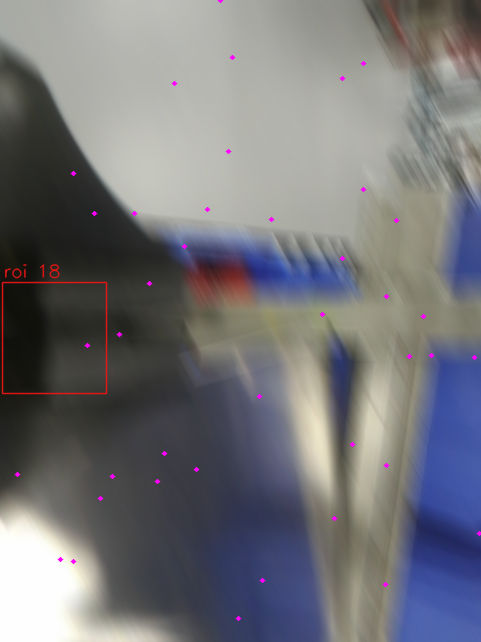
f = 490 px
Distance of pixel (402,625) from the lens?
26 inches
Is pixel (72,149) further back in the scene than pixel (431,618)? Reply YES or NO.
NO
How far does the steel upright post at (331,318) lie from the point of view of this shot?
23 inches
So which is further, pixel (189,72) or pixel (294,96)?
pixel (294,96)
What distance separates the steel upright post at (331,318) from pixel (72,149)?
20 inches
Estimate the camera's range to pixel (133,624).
11 inches
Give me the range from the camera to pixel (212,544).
14 inches
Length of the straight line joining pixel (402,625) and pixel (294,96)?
75 inches
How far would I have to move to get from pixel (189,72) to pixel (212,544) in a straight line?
55 inches
